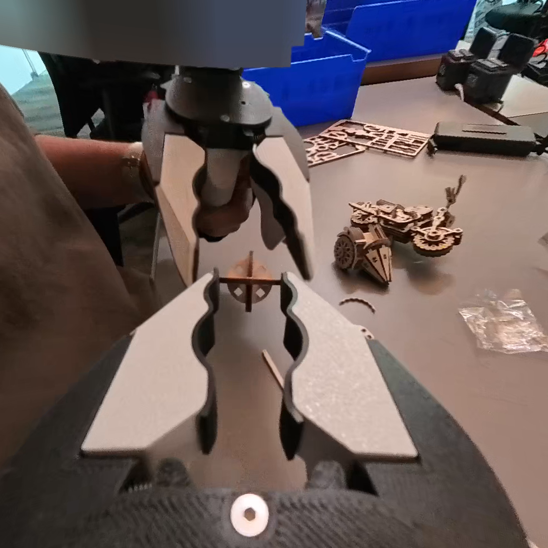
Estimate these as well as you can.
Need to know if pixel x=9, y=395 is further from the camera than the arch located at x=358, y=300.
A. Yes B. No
B.
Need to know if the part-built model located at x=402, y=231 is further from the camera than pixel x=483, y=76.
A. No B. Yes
A.
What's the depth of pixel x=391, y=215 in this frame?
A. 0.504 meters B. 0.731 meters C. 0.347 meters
C.
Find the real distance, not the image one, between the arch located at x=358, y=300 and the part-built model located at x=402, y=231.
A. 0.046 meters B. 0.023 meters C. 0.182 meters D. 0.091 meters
D.
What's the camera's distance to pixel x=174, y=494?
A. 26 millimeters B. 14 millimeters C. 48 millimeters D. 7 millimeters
C.
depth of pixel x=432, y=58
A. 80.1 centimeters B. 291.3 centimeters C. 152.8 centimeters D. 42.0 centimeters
A.
